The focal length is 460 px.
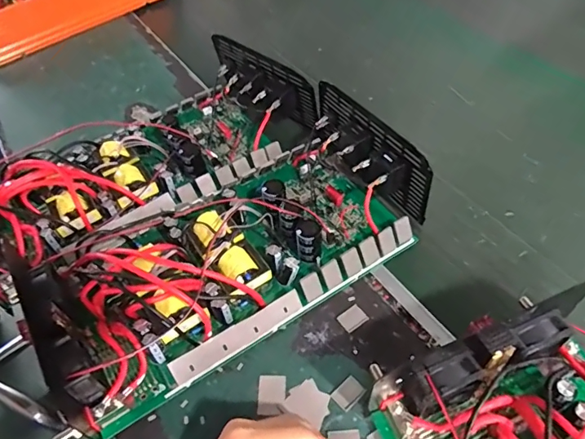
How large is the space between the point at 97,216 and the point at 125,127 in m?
0.144

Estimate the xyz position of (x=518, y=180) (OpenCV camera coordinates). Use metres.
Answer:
(0.259, -0.044, 0.522)

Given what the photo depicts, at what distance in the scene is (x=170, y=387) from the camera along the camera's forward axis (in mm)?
388

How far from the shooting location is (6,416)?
111.9 cm

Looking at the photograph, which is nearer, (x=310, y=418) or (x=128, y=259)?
(x=310, y=418)

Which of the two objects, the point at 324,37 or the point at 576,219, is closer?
the point at 576,219

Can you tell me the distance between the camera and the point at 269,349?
1.332 feet

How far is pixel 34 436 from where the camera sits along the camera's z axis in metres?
1.127

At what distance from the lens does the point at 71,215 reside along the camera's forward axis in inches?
19.11

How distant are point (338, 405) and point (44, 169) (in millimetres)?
393

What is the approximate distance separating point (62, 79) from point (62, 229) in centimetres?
36.1

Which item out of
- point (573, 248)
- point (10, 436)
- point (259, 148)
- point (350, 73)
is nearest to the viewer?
point (573, 248)

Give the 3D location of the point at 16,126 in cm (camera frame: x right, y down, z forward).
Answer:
(-39.8, -13.4, 66.0)

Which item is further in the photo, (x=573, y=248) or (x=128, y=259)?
(x=573, y=248)

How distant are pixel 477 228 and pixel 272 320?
23.8cm

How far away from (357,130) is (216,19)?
55.6 centimetres

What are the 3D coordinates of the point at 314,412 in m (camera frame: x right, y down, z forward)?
(0.018, 0.156, 0.368)

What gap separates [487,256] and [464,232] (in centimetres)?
3.4

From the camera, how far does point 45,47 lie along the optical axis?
0.801 meters

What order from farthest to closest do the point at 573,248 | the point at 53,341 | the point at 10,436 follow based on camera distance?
1. the point at 10,436
2. the point at 573,248
3. the point at 53,341

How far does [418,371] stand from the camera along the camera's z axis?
316 millimetres

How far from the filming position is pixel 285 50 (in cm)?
73.8

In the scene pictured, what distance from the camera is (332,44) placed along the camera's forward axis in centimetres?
76.1
